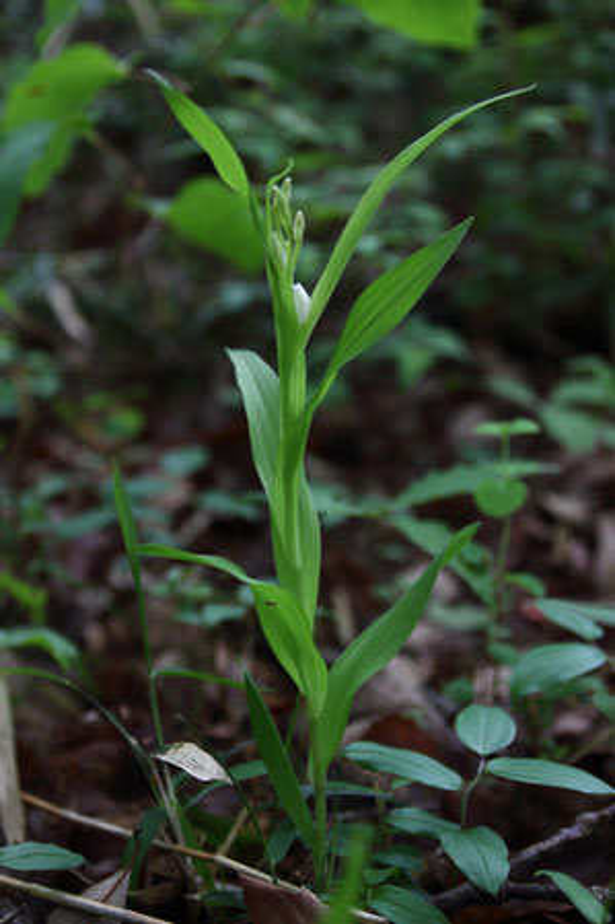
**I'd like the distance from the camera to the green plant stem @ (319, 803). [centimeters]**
47.8 centimeters

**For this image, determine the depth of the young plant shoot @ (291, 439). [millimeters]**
461 millimeters

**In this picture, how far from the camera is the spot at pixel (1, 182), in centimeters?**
69.3 centimeters

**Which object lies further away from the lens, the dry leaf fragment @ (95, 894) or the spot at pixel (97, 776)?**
the spot at pixel (97, 776)

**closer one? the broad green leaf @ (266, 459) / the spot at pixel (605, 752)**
the broad green leaf @ (266, 459)

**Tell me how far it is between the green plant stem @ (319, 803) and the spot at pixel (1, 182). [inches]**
16.4 inches

